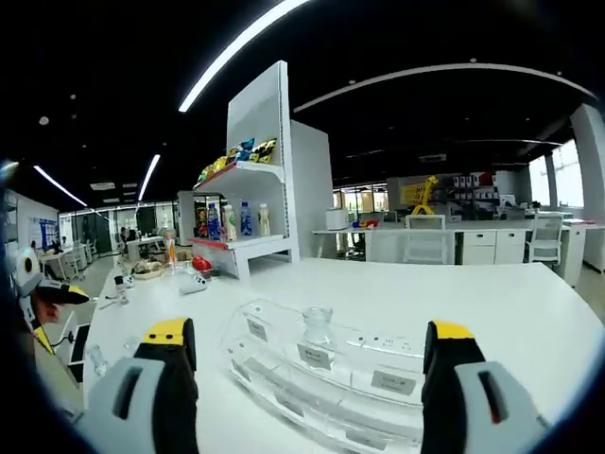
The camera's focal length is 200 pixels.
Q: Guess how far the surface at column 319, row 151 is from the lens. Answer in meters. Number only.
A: 3.465
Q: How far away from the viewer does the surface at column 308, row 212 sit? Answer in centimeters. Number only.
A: 317.3
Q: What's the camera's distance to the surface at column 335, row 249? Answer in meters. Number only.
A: 3.576
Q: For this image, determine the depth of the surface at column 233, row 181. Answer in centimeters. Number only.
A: 110.5
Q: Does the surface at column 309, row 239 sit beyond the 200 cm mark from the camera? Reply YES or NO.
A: YES
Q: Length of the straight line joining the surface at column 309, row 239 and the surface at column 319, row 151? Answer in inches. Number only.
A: 63.7
